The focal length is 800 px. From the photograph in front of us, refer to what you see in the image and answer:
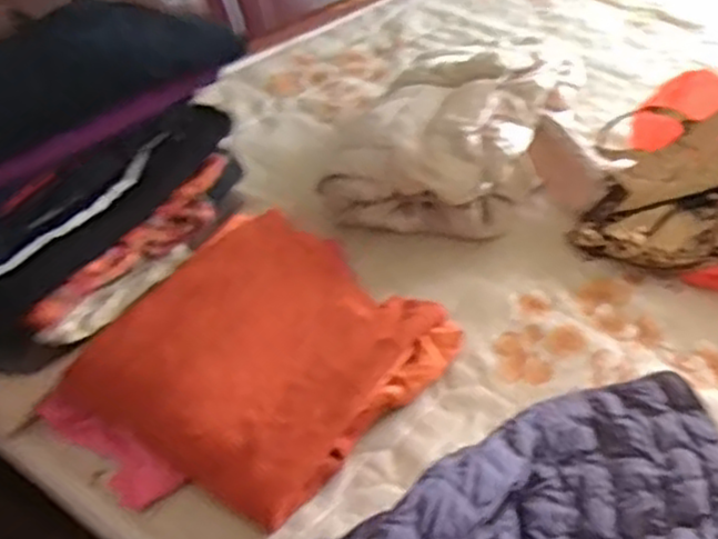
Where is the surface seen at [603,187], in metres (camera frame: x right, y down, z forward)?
(0.347, -0.117, 1.091)

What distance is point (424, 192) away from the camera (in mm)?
1100

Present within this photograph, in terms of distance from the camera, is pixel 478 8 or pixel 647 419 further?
pixel 478 8

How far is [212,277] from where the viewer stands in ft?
3.201

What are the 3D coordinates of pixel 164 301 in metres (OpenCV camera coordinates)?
(-0.198, 0.031, 0.947)

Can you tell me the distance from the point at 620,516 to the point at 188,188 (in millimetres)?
612

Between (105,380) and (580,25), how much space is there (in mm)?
1309

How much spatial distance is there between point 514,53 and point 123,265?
61.0 cm

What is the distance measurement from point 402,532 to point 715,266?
583 mm

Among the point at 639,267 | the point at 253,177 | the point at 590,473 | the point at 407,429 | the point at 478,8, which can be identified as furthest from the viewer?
the point at 478,8

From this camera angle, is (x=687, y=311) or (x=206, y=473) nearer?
(x=206, y=473)

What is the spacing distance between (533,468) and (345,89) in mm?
946

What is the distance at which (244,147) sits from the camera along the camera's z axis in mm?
1406

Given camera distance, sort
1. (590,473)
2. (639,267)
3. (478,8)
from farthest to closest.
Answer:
(478,8), (639,267), (590,473)

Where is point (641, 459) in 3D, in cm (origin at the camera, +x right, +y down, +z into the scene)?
(28.9, 19.6, 79.0)

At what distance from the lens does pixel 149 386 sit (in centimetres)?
86.2

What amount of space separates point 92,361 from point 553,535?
49.0cm

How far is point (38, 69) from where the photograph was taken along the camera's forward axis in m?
0.972

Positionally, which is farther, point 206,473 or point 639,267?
point 639,267

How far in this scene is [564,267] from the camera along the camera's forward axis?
1.053 meters

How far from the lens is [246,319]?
92.2 centimetres

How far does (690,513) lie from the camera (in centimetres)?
73.6

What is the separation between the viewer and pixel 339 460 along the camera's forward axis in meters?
0.833
